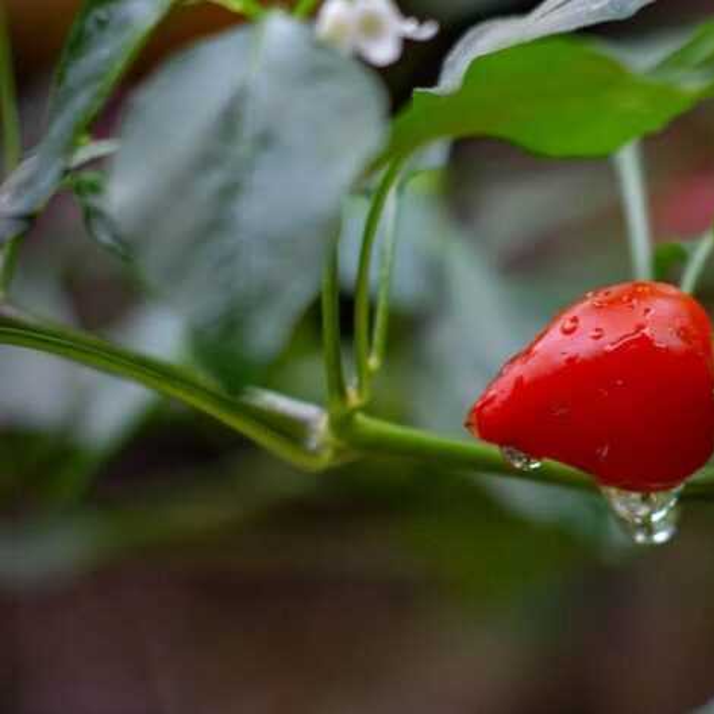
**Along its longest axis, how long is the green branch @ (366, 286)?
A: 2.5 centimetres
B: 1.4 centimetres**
A: 2.5 centimetres

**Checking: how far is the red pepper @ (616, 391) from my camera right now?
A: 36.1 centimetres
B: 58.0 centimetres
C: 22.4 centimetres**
C: 22.4 centimetres

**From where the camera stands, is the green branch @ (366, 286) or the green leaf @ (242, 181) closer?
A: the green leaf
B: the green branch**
A: the green leaf

